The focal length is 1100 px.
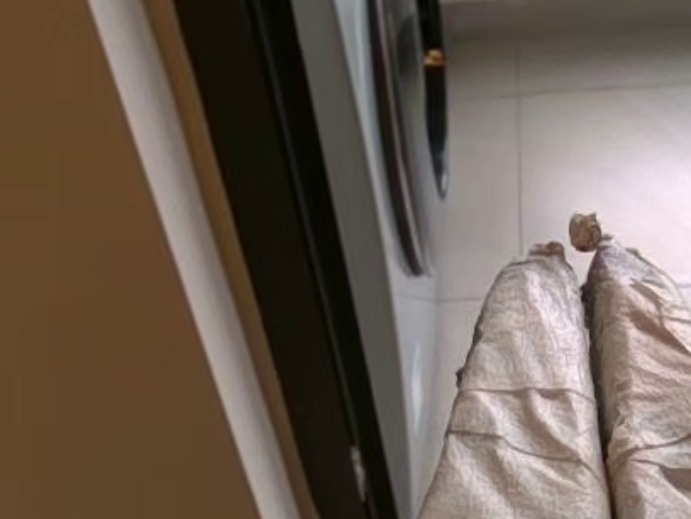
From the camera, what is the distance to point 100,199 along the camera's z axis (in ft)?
1.707

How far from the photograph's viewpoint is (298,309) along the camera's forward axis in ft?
2.196

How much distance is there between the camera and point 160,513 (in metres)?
0.660

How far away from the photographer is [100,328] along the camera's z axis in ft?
1.871

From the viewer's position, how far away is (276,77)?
1.898 feet

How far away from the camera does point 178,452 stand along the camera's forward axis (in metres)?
0.623

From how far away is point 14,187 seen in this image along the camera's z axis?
0.522m

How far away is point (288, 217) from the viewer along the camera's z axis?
0.627 meters

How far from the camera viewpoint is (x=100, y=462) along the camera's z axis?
63.7cm
